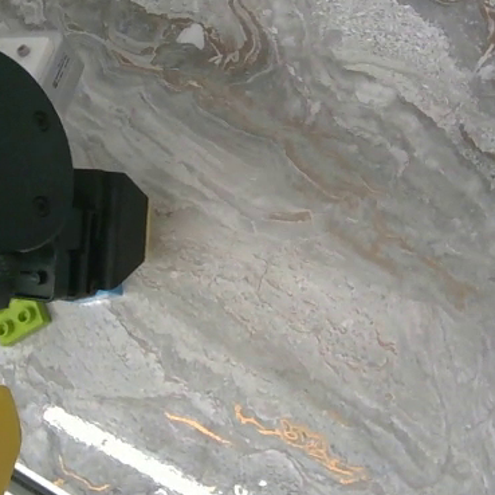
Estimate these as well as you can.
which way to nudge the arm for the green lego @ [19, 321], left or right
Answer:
left
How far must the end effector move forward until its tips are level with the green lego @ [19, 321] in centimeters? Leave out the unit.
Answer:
19.0
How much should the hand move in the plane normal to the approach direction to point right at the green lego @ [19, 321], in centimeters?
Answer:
15.3 left; 12.7 down
